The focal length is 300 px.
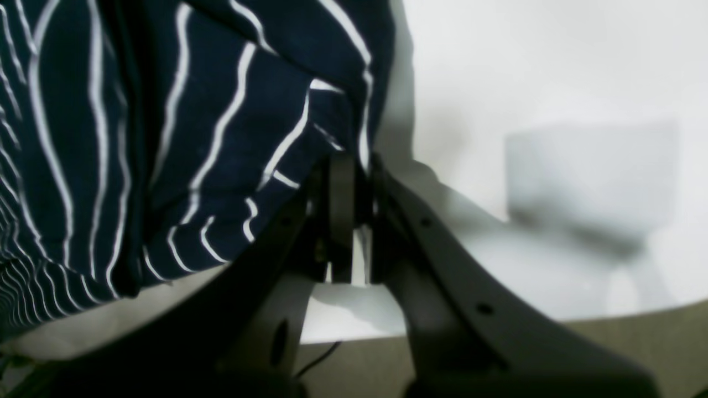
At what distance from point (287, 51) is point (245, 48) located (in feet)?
0.066

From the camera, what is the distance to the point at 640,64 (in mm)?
81

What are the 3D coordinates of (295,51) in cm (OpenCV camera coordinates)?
(-2.2, -5.5, 11.1)

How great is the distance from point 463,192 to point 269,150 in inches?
3.21

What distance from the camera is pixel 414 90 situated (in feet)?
0.341

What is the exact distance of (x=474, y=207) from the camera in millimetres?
110

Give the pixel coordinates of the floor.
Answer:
(636, 331)

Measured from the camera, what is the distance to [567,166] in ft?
0.311

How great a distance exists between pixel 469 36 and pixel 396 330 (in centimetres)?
12.3

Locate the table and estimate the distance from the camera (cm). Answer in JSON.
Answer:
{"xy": [526, 66], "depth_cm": 9.0}

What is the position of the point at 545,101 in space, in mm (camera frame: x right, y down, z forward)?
(58, -30, 91)

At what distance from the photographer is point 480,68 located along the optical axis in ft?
0.311

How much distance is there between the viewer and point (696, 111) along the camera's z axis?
0.079 meters

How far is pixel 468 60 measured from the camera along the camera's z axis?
95 mm

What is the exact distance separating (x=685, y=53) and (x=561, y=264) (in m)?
0.069

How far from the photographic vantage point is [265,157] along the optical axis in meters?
0.134

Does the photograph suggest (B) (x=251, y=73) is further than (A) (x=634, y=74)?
Yes
